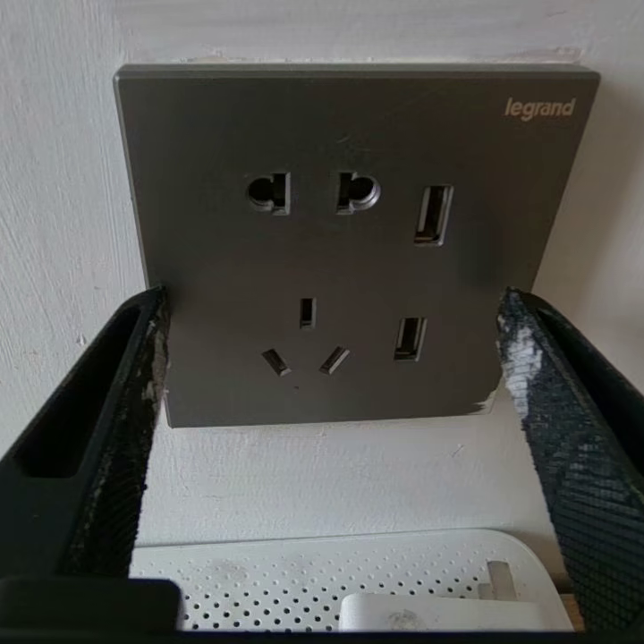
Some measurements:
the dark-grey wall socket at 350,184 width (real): 3.4 inches.
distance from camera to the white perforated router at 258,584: 8.0 inches.
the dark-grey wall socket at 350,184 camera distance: 4.6 inches.
